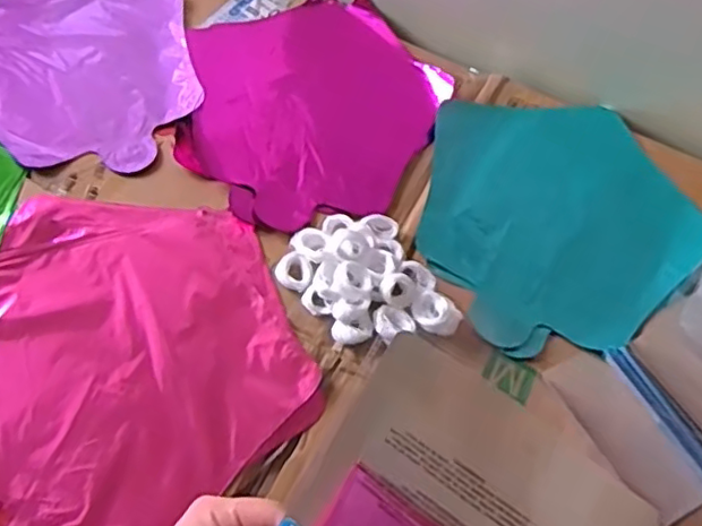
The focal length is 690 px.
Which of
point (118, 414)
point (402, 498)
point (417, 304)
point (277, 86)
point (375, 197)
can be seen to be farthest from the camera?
point (277, 86)

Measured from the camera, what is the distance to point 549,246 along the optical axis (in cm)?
57.0

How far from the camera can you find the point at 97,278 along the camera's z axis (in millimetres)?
493

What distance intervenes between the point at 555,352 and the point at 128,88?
1.354ft

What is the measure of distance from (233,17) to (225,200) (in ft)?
0.743

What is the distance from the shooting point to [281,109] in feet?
2.006

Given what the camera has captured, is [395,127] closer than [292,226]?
No

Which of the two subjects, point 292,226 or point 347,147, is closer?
point 292,226

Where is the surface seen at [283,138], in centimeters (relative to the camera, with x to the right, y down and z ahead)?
(-5.9, -10.8, 58.9)

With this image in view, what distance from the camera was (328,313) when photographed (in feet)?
1.654

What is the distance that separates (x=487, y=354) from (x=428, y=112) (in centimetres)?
23.2

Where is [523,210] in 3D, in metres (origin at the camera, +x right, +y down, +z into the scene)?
(0.138, -0.044, 0.586)

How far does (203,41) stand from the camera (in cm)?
63.4

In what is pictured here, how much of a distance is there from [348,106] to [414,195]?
115 millimetres

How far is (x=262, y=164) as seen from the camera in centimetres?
56.6

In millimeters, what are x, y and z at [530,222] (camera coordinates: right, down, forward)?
(142, -34, 581)

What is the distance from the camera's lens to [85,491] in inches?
16.81

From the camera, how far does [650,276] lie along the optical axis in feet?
1.843

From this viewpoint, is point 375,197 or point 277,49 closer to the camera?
point 375,197

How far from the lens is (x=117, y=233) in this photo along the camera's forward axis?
1.692 feet

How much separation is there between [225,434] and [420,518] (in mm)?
183

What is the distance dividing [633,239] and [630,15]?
8.61 inches

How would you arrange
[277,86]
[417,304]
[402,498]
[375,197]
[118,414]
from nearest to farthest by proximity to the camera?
[402,498], [118,414], [417,304], [375,197], [277,86]
